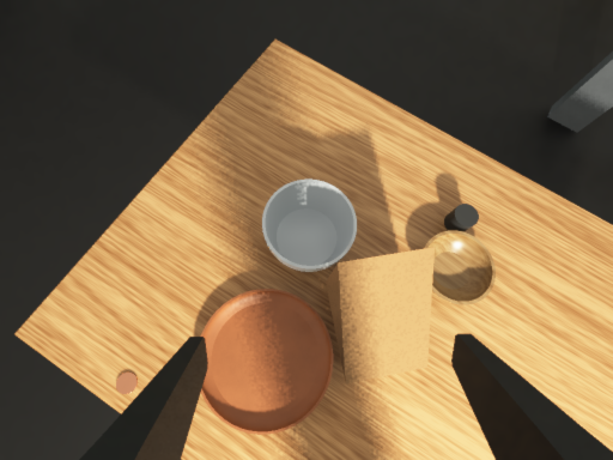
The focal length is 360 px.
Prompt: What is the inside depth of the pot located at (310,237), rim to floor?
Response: 0.053 metres

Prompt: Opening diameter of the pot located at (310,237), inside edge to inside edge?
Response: 0.096 metres

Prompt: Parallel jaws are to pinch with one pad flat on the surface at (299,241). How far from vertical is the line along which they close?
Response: 0 deg

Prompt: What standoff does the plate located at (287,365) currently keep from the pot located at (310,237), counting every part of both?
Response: 0.026 metres

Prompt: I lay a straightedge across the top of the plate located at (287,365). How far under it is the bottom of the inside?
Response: 0.011 metres

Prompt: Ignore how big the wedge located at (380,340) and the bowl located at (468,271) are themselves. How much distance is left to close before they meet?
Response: 0.014 metres

